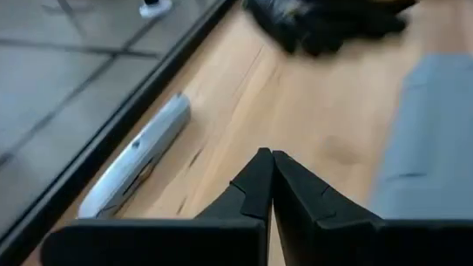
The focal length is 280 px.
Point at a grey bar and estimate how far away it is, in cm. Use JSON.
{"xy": [137, 160], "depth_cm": 24.5}
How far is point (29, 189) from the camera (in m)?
1.328
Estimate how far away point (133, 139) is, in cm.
26.0
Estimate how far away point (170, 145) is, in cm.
27.5
